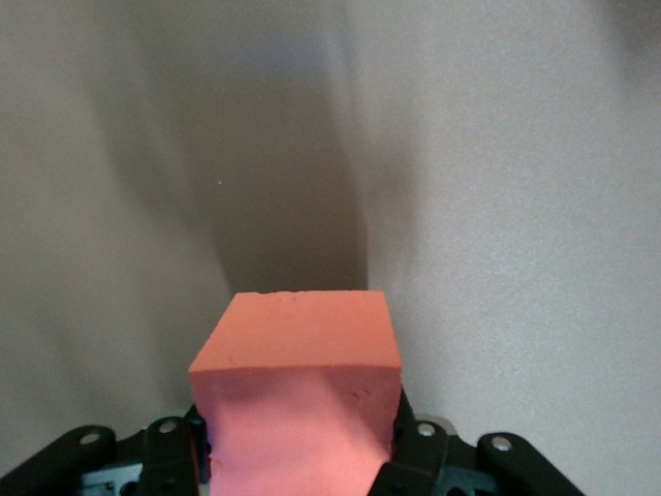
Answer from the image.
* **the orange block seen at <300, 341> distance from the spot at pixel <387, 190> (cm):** 8.7
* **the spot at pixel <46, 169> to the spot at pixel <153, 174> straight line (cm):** 6.0
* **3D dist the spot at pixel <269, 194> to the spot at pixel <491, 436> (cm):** 13.5
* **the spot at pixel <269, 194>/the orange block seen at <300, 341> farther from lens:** spot at pixel <269, 194>
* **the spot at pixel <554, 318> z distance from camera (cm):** 18.8
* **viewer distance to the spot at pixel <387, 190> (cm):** 18.0
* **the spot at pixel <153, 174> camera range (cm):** 19.5
